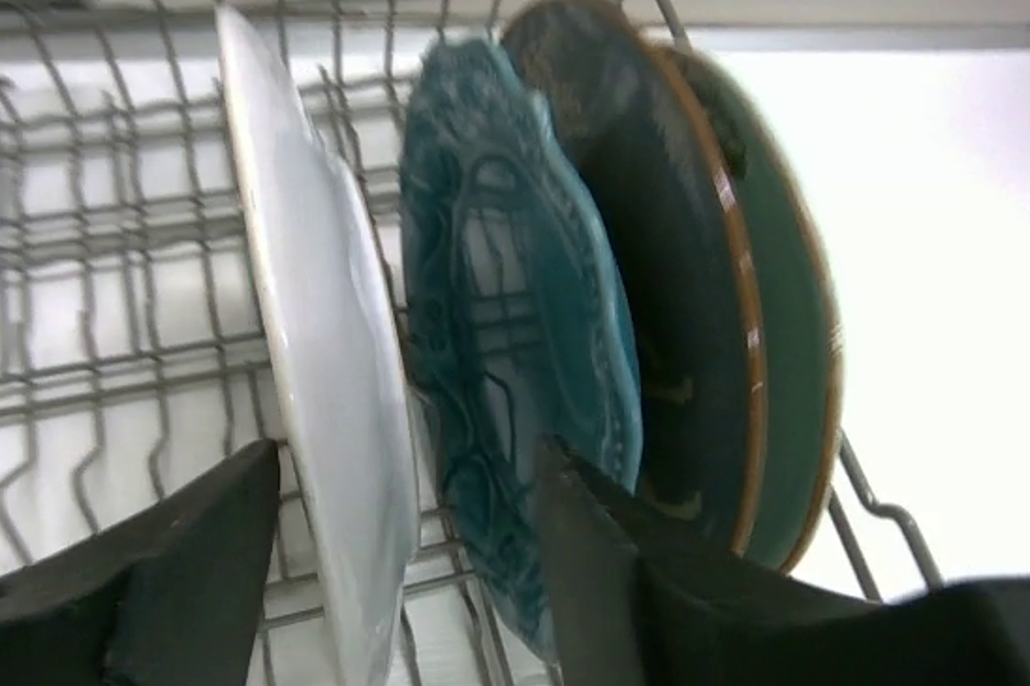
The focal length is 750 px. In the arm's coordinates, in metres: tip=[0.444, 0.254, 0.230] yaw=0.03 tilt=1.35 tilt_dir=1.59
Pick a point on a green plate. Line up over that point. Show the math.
Green plate: pixel (786, 320)
Where the gripper would land: (395, 606)
Offset right in the image ≈ 0.089 m
Offset up in the image ≈ 0.036 m
Image right, in the arm's axes = (cos(yaw), sin(yaw)) = (cos(0.03), sin(0.03)) = (1.000, 0.030)
Image up, in the arm's axes = (-sin(yaw), cos(yaw)) = (-0.030, 1.000)
Move = offset right × image right + offset up × image up = 0.089 × (1.000, 0.030) + 0.036 × (-0.030, 1.000) = (0.088, 0.039) m
Goal = tip + move = (0.444, 0.254) + (0.088, 0.039) = (0.532, 0.293) m
Length of the move = √(0.088² + 0.039²) = 0.096 m
Already lined up (within 0.02 m)? 0.096 ≥ 0.02, so no
